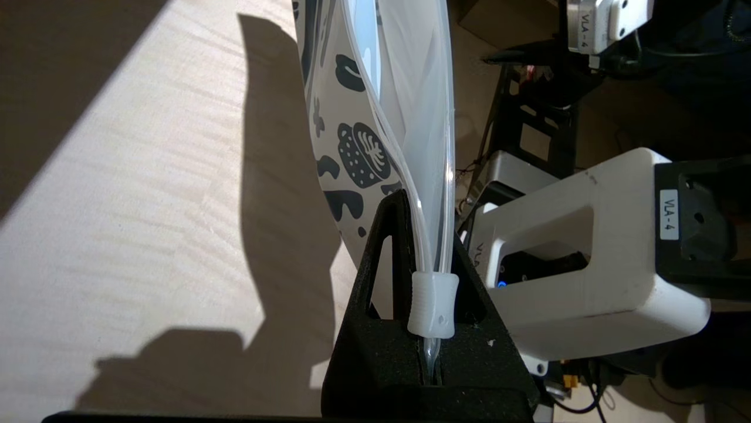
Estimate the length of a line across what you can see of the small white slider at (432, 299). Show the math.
Physical span ≈ 1.4 cm
Edges: (430, 338), (435, 271)
Span in the image = √((435 − 430)² + (338 − 271)²) = 67 px
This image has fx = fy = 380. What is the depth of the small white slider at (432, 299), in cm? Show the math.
Distance from the camera = focal length × physical span / span in the image = 380 × 1.4 / 67 = 7.9 cm
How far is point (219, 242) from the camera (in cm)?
23.0
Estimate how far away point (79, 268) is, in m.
0.198
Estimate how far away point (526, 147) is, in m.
0.574
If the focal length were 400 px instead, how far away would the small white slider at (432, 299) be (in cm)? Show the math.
Distance from the camera = focal length × physical span / span in the image = 400 × 1.4 / 67 = 8.4 cm
